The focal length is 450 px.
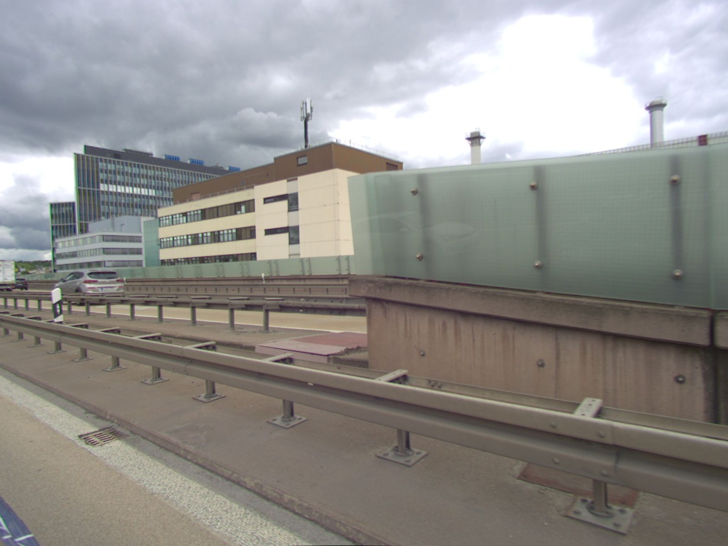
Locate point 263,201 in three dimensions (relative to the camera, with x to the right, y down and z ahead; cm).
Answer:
(-1345, -927, 5974)

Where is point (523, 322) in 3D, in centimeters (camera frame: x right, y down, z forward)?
(126, 38, 364)

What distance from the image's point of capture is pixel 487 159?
381cm

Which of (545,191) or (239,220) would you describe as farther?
(239,220)

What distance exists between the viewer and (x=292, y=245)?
186 ft

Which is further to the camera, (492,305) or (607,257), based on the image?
(492,305)

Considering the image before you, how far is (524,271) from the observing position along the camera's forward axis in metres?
3.76

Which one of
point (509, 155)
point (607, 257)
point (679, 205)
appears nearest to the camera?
point (679, 205)

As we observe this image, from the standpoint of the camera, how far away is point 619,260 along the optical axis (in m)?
3.37

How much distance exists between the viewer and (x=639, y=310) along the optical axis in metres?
3.07

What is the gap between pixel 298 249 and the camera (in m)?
56.3

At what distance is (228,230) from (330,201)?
102ft

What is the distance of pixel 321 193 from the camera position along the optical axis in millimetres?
53462

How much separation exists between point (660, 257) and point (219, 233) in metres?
80.6

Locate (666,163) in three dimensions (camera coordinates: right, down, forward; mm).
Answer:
(2035, -717, 3141)

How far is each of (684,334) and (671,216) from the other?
77cm

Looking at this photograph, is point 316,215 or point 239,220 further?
point 239,220

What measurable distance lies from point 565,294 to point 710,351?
2.94 ft

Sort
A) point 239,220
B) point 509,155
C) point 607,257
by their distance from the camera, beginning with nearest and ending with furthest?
point 607,257, point 509,155, point 239,220

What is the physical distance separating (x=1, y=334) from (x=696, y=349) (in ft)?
42.7

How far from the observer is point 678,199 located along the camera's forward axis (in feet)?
10.2

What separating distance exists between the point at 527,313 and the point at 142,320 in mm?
8705

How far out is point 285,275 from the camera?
28.2 meters
